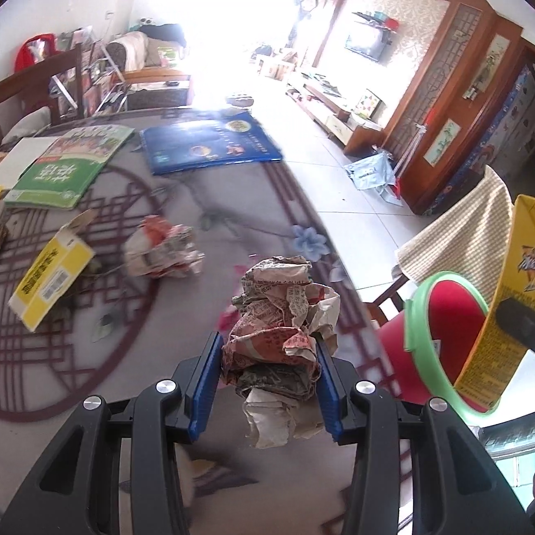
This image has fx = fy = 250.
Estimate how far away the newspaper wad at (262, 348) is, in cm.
10.4
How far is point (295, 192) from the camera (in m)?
0.420
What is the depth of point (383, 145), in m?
2.112
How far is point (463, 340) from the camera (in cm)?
37.0
